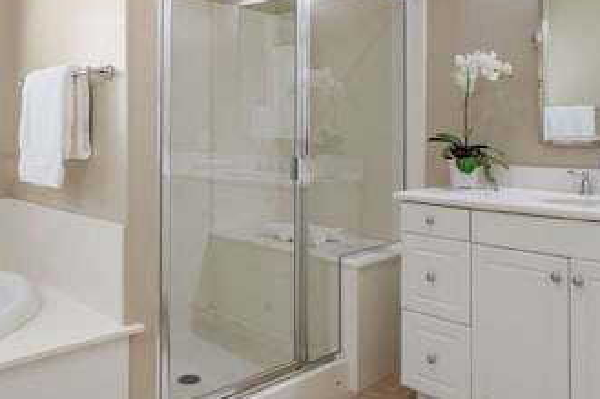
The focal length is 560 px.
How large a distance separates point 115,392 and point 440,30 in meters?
2.09

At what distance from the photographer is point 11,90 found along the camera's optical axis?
7.51 ft

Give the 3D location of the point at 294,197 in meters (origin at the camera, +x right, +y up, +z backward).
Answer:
(-0.03, 0.02, -2.44)

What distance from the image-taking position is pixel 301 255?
8.25 feet

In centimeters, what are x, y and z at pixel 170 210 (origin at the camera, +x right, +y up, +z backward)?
(-46, -3, -197)

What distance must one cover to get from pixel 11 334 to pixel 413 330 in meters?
1.45

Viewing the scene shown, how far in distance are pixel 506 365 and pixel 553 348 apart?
0.61ft

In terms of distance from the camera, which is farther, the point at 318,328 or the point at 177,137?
the point at 318,328

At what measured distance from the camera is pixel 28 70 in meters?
2.18

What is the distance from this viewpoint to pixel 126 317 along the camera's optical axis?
1.73 meters

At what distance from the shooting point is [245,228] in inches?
96.8

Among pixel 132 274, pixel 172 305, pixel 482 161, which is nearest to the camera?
pixel 132 274

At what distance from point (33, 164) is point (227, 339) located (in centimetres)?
105

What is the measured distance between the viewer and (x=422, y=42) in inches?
108

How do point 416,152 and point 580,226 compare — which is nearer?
point 580,226

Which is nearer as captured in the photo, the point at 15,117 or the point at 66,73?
the point at 66,73

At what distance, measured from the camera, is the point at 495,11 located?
2.50 metres

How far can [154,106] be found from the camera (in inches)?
67.4

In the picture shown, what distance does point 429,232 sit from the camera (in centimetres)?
222

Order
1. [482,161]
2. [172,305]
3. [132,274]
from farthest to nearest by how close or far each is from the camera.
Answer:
[482,161] → [172,305] → [132,274]

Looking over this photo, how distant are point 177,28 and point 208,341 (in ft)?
4.03

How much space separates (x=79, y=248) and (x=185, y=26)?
0.86 meters

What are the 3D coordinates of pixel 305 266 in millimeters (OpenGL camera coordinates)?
(15, -286, -2531)
